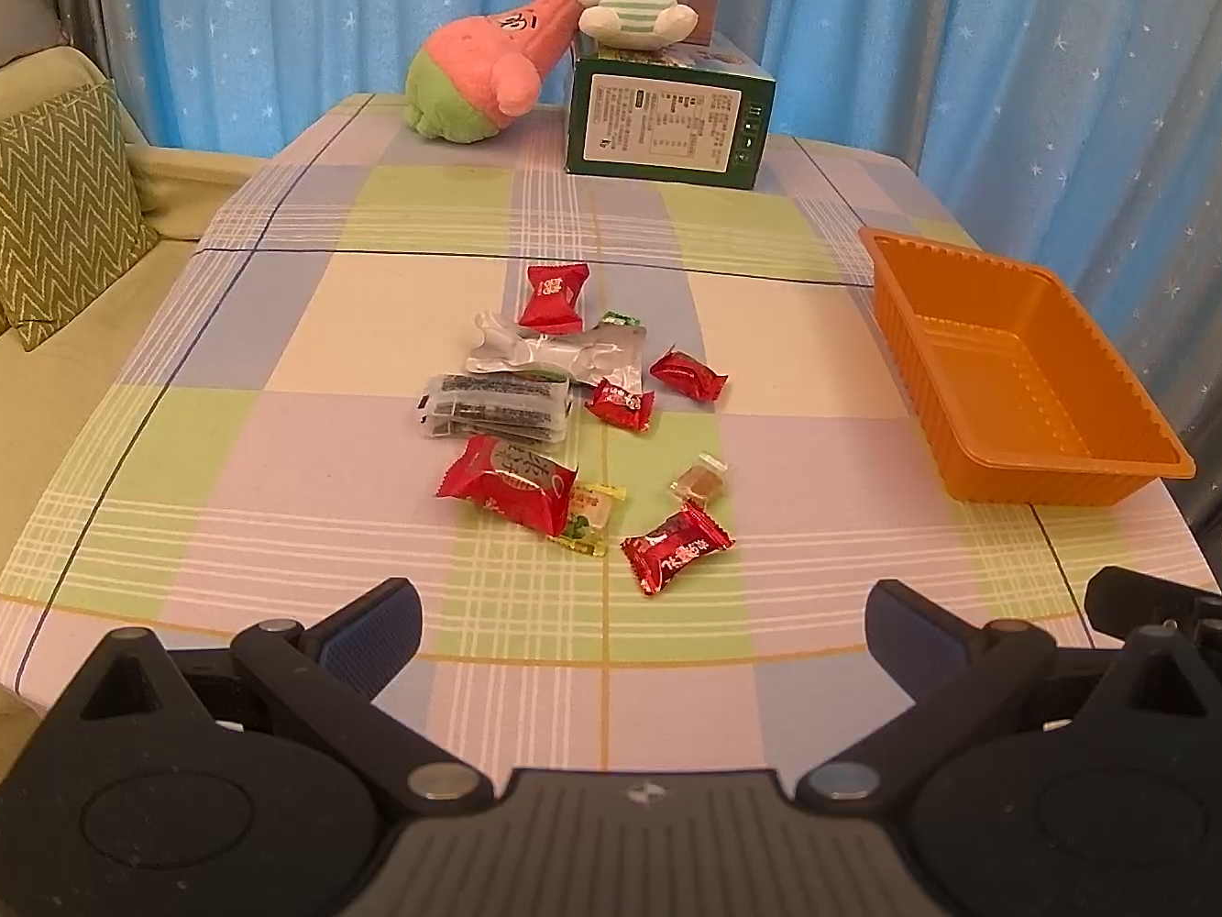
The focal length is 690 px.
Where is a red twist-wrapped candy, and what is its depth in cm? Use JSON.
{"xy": [512, 481], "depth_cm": 34.0}
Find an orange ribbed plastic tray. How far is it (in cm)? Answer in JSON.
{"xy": [1031, 412], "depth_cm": 50.5}
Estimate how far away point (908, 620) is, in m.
0.114
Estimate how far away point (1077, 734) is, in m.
0.060
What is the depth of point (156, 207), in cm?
107.4
